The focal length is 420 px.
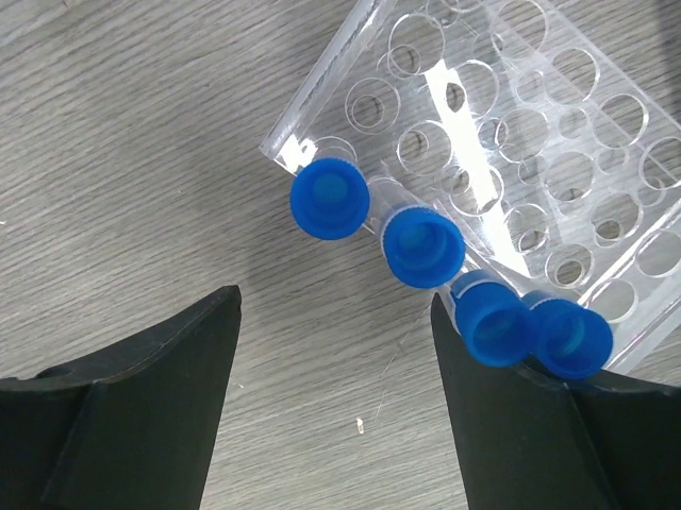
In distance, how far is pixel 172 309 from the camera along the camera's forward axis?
166 millimetres

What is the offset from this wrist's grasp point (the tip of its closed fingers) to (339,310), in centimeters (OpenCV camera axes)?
(0.2, 0.4, 1.5)

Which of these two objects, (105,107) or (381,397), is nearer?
(105,107)

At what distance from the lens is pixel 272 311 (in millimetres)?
165

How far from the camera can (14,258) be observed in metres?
0.161

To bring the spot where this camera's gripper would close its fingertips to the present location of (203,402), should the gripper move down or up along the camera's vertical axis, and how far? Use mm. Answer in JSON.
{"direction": "down", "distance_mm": 23}

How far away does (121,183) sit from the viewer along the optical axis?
152mm

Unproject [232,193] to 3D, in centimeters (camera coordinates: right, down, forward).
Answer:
(-4.0, -2.2, 15.2)

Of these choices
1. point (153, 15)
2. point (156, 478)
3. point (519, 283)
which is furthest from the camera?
point (519, 283)

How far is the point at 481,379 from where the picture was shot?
10.0cm

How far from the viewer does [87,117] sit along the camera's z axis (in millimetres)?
145

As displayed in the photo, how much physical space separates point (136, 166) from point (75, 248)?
42 mm

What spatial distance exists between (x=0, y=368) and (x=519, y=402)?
0.204m

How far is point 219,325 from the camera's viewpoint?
0.127 metres

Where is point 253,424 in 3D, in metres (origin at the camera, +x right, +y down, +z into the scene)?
(-0.039, 0.074, 0.181)

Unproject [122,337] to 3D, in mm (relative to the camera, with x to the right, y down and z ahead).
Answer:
(-90, 34, 170)

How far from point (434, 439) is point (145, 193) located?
15.6cm

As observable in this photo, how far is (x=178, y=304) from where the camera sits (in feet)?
0.541

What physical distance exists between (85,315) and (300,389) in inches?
3.64

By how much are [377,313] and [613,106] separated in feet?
0.364

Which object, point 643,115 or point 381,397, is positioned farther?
point 381,397

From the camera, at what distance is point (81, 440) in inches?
2.39

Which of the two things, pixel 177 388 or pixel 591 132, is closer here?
pixel 177 388

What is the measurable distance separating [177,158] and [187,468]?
0.101 meters

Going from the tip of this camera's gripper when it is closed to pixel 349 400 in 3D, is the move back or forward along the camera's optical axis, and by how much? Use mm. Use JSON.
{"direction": "forward", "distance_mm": 27}

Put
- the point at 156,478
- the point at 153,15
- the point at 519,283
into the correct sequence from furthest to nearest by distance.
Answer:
the point at 519,283
the point at 153,15
the point at 156,478

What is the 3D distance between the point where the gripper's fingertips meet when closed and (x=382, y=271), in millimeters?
24
